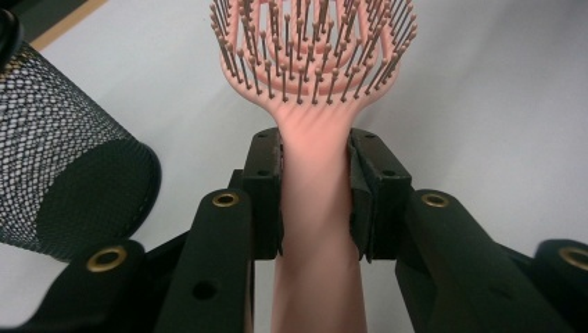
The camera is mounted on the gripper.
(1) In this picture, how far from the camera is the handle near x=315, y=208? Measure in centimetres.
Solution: About 9.3 cm.
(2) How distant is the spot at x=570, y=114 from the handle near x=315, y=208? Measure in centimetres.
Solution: About 14.6 cm.
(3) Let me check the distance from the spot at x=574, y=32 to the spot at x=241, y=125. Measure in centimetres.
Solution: About 20.3 cm.
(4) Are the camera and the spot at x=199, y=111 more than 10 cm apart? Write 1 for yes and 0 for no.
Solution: 1
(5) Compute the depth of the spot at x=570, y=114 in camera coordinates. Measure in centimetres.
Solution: About 14.8 cm.
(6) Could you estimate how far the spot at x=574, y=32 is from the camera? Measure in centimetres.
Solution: About 17.2 cm.
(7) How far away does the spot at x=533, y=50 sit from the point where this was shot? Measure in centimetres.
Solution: About 17.2 cm.
